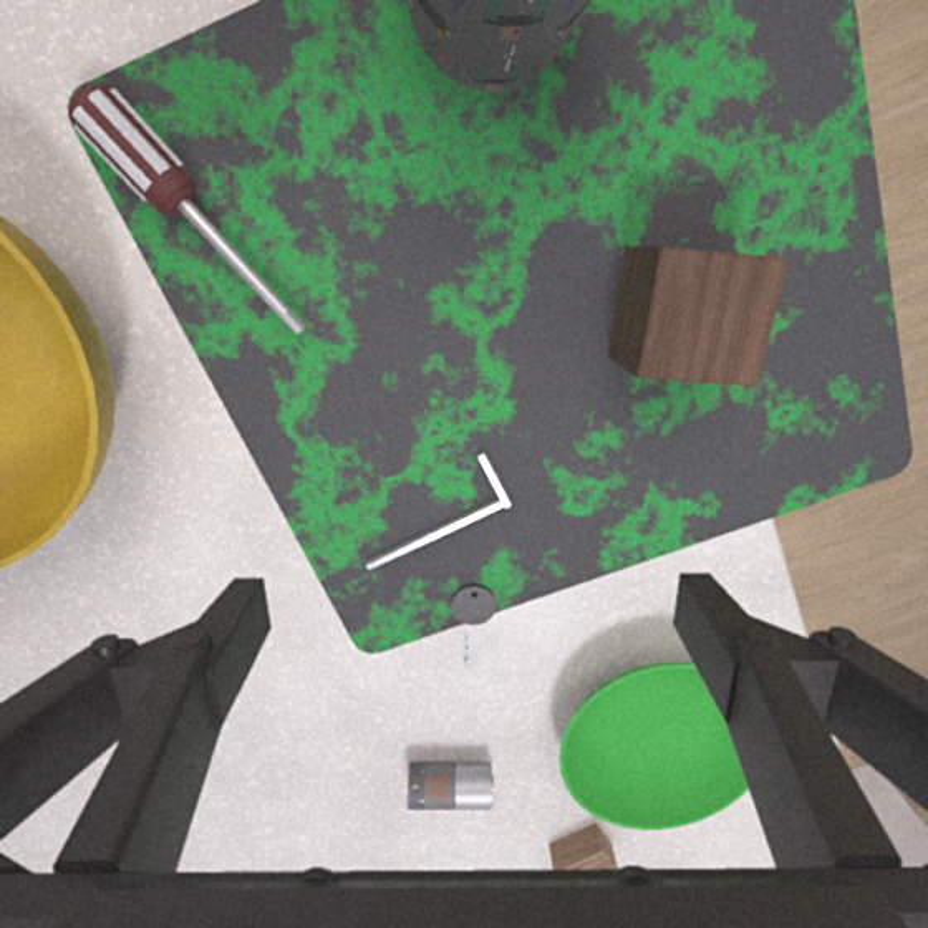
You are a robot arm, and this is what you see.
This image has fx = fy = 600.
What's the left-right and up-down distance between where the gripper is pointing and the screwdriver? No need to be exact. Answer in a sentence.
Getting the TCP in line with the screwdriver takes 12 cm left and 10 cm up.
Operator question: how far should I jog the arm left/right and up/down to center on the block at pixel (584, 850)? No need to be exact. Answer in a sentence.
In its own frame, the gripper should go toward the block at pixel (584, 850) by 7 cm right and 29 cm down.
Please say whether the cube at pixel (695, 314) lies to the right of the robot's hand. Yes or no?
yes
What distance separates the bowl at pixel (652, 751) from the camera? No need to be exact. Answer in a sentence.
By my estimate, the bowl at pixel (652, 751) is 37 cm from the camera.
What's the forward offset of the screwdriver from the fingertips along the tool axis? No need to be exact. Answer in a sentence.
Along the gripper's pointing direction, the screwdriver lies ahead of the fingertips by 15 cm.
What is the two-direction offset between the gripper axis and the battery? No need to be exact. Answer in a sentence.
You point straight at the battery after moving 1 cm left and 22 cm down.
